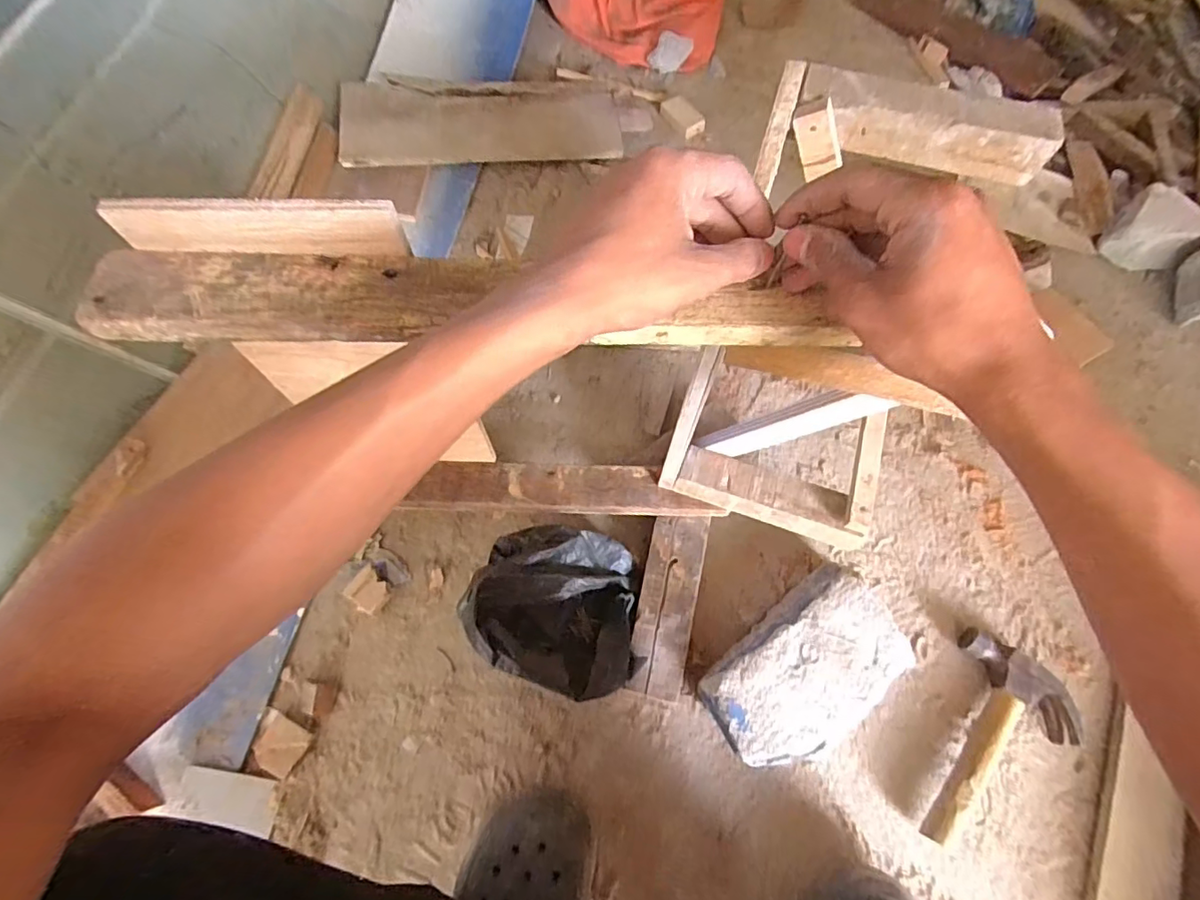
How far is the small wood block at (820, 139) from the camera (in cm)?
44.3
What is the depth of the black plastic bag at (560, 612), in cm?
55.1
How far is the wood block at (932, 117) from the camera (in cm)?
43.6
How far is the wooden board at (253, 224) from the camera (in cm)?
30.3
